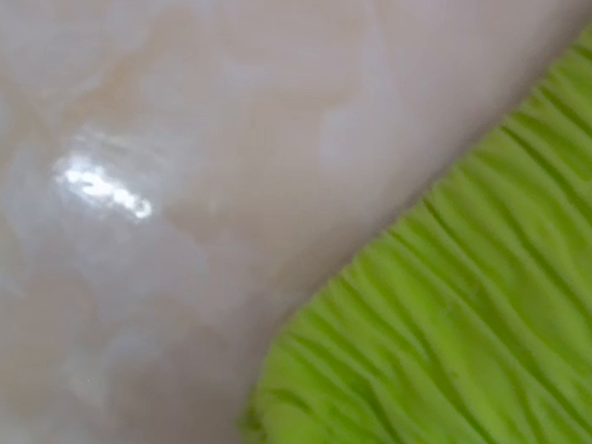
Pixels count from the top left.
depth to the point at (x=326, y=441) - 3.5 inches
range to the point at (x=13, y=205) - 3.5 inches
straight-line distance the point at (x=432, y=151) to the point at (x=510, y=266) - 0.8 inches
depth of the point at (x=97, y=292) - 3.6 inches
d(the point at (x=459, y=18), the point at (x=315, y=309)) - 1.8 inches
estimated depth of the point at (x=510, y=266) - 3.2 inches
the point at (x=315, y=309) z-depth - 3.4 inches
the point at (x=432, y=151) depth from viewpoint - 3.2 inches
